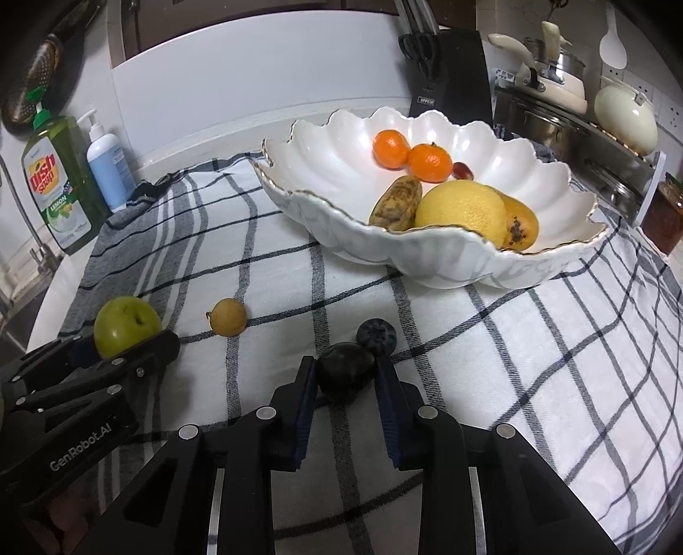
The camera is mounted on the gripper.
Q: Pick the nearer of the lemon seen at column 470, row 205 and the white scalloped bowl.
A: The lemon.
Q: Determine whether the dark plum-coloured grape seen at column 345, row 366 is wider than 6 cm. (Y/N)
A: N.
Q: Range to the dark plum-coloured grape seen at column 345, row 366? Roughly is fine.
A: 11 cm.
